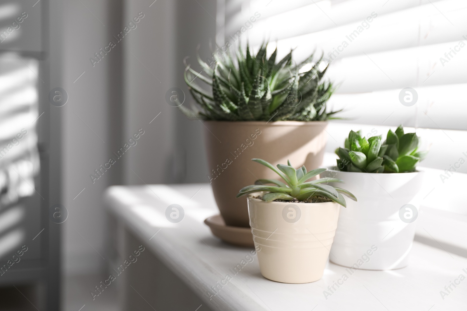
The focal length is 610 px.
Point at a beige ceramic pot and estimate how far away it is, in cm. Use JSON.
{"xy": [260, 146], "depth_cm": 62.5}
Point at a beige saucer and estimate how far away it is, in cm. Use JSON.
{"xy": [230, 232], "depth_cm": 64.3}
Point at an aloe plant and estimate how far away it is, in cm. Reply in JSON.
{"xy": [259, 88], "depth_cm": 61.5}
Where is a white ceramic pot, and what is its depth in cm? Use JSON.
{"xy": [376, 219], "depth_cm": 58.2}
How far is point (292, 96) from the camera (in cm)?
61.7
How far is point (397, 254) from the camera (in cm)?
58.9
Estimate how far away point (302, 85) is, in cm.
63.0
